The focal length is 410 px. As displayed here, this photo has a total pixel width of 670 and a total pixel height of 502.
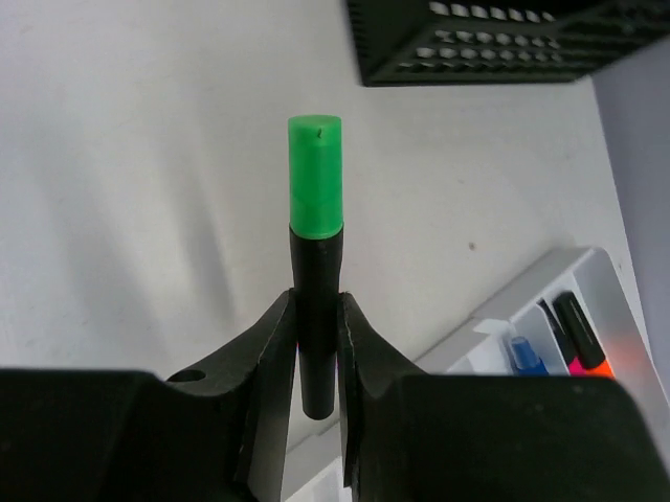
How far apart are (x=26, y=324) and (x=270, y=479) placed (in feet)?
0.663

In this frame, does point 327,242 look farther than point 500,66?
No

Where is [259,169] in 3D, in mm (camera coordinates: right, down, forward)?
(-52, -59, 277)

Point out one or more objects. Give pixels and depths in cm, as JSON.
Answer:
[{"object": "green-capped marker", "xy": [315, 188], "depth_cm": 11.0}]

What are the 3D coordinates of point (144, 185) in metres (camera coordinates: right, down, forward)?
(-0.116, -0.044, 0.248)

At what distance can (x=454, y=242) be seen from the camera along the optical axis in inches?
13.36

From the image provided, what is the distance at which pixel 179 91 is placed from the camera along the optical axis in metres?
0.261

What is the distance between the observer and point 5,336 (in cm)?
21.4

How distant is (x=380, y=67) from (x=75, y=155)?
20.5cm

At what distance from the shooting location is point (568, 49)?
33.2 cm

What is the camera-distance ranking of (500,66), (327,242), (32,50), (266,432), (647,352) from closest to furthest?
(266,432) → (327,242) → (32,50) → (500,66) → (647,352)

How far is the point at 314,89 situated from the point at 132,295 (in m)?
0.188

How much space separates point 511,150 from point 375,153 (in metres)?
0.145

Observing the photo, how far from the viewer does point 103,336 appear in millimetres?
232

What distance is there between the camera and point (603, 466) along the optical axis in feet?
0.097

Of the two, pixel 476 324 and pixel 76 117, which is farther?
pixel 476 324

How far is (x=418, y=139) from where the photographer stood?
1.093 feet

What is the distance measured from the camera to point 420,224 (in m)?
0.327
